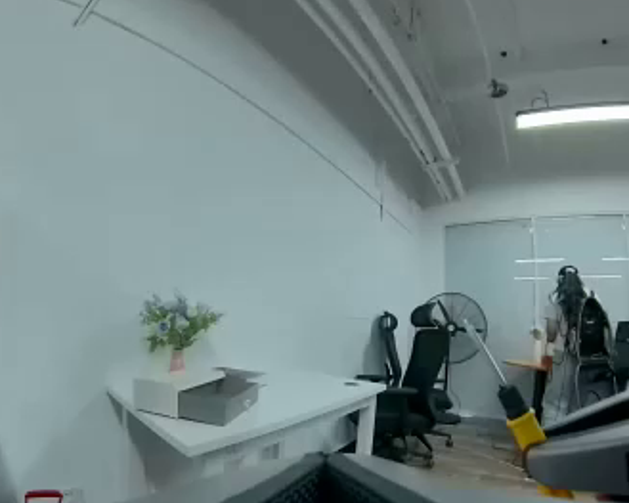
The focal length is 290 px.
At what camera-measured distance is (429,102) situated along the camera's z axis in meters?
2.716

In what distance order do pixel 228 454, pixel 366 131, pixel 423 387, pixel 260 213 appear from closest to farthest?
pixel 228 454 → pixel 260 213 → pixel 423 387 → pixel 366 131

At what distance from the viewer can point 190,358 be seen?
107.0 centimetres

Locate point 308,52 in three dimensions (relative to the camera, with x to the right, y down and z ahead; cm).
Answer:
(-5.2, -158.2, 213.7)

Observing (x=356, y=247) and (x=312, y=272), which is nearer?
(x=312, y=272)

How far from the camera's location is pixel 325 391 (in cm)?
97.7

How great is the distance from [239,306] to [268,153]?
34.69 inches

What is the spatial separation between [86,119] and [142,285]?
25.69 inches

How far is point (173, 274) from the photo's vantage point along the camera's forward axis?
42.89 inches

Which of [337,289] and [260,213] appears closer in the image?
[260,213]

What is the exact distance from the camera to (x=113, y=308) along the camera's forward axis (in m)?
0.880

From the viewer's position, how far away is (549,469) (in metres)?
0.096

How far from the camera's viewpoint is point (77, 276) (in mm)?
804

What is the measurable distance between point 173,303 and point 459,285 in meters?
3.417

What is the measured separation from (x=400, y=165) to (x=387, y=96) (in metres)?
1.376

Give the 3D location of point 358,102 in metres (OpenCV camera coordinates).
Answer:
(0.419, -1.482, 2.759)

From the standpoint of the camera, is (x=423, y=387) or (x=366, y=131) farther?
(x=366, y=131)

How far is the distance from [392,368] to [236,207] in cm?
184.8

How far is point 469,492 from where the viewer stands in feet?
0.169

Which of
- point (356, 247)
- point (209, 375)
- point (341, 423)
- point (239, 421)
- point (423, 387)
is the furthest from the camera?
point (356, 247)

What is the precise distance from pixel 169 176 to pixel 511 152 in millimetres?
4124

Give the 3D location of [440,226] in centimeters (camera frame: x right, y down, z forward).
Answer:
(170.6, -37.5, 377.3)

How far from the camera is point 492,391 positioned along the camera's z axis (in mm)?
2753
